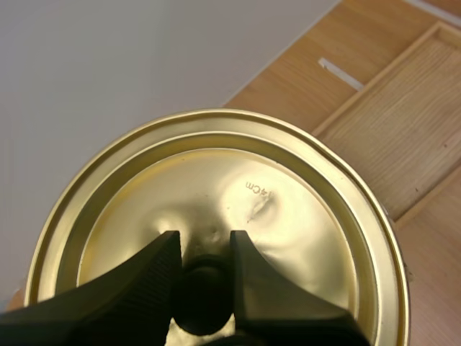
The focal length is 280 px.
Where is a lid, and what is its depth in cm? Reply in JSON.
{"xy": [209, 173], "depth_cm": 14.4}
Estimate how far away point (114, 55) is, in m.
0.288
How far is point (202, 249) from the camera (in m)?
0.137
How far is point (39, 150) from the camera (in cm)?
30.8
